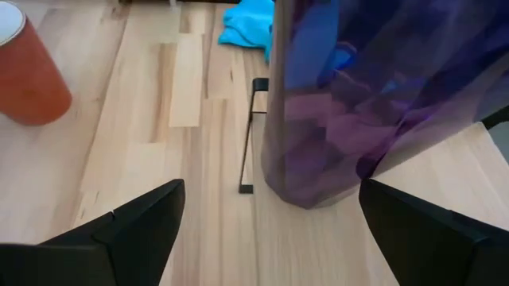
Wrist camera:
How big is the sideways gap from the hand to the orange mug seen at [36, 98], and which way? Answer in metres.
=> Close to 0.267 m to the left.
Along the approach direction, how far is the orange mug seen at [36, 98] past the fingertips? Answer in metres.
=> The orange mug seen at [36, 98]: 0.207 m.
